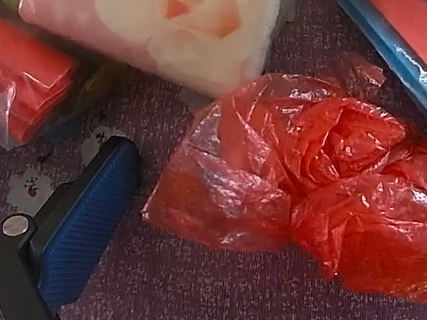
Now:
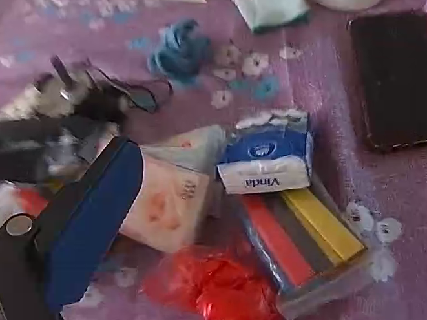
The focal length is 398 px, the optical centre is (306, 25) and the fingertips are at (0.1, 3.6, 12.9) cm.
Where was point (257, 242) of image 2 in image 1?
[402, 60]
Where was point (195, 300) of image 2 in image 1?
[290, 216]
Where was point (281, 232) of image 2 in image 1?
out of view
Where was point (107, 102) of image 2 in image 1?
out of view
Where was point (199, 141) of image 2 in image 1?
out of view
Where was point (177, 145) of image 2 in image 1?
out of view
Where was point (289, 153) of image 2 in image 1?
out of view
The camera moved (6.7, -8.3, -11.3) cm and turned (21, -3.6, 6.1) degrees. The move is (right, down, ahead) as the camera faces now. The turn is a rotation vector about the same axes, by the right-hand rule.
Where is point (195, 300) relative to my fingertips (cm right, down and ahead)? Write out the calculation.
Same point in image 1: (290, 216)
Lens distortion: too large to triangulate
Depth by eye ≈ 16.9 cm
Right of the camera ≈ -5.9 cm
Down from the camera ≈ 14.7 cm
Offset = (right, down, depth) - fingertips = (-5.9, 14.7, 16.9) - (0.1, 3.6, 12.9) = (-6.0, 11.1, 4.0) cm
Between the fingers? no
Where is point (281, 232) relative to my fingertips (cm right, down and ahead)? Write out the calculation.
Same point in image 1: out of view, so can't triangulate
Depth by eye ≈ 21.1 cm
Right of the camera ≈ -1.4 cm
Down from the camera ≈ 12.2 cm
Offset = (right, down, depth) - fingertips = (-1.4, 12.2, 21.1) - (0.1, 3.6, 12.9) = (-1.5, 8.6, 8.2) cm
Between the fingers? no
